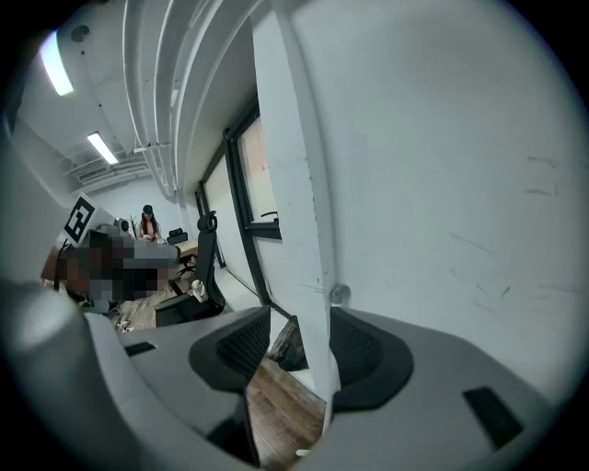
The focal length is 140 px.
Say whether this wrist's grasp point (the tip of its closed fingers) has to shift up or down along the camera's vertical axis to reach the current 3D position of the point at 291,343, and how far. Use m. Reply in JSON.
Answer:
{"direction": "down", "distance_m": 0.587}

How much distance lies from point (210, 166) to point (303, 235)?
6.739ft

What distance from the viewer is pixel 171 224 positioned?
9.596 feet

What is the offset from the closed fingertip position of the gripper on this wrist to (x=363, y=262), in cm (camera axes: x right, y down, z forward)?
(12.4, -0.9, 12.8)

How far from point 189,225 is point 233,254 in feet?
8.158

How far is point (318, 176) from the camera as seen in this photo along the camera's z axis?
0.223m

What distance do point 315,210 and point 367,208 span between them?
0.280 ft

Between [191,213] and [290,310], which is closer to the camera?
[290,310]

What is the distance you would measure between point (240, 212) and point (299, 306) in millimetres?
991

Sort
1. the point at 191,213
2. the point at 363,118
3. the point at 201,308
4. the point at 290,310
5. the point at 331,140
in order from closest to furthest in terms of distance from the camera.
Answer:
the point at 363,118 → the point at 331,140 → the point at 201,308 → the point at 290,310 → the point at 191,213

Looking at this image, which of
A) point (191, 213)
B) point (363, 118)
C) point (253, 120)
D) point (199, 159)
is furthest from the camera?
point (191, 213)

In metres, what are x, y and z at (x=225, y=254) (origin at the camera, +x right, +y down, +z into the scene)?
(-1.296, 0.286, 2.316)

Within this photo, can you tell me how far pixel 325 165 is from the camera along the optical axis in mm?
225

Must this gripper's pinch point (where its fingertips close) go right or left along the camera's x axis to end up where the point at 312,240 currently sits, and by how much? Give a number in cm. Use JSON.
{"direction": "right", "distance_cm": 3.4}

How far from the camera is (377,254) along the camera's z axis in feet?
0.693

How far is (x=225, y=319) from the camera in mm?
68

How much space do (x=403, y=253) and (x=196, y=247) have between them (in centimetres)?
221.2

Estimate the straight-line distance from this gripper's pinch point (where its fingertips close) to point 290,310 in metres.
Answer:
1.199

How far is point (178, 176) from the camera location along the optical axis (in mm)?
2018

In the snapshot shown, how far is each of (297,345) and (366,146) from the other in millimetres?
997

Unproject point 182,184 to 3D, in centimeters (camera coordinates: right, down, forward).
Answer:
(-259.4, -122.1, 250.5)

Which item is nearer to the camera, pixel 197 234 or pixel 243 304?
pixel 243 304

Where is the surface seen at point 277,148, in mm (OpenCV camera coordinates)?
(-39, -176, 243)

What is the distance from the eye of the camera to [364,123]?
16.2cm

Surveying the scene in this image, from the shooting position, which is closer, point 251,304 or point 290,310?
point 290,310

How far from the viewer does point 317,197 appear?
229mm

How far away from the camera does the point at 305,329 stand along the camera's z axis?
36.1 centimetres
